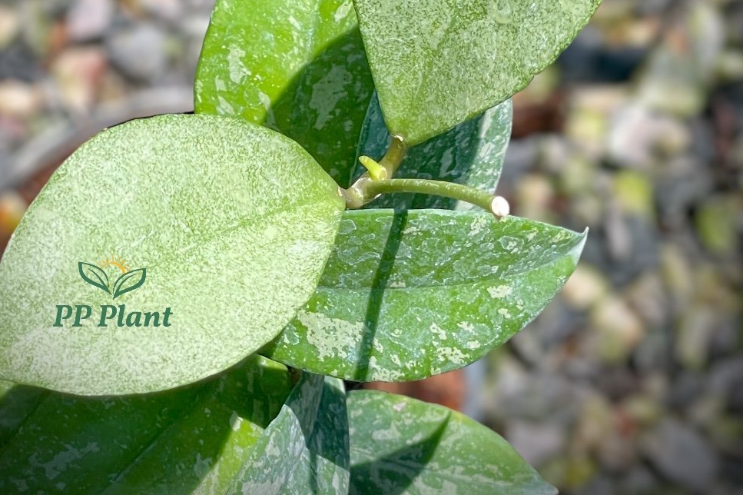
Q1. Depth to pixel (249, 47), please. Answer in meters.
A1. 0.294

Q2. Estimate, in the real 3D scene, the distance from pixel (529, 302) to the plant stem at pixel (413, 184). Answer in meters.
A2. 0.033

Q3. From this vantage point, how far off is the plant stem at pixel (413, 184), in meters?
A3. 0.243

Q4. What distance is there between pixel (249, 47) and pixel (102, 370), in meters?
A4. 0.092

Q5. How much distance separates the camera from pixel (102, 370), in meters?
A5. 0.225

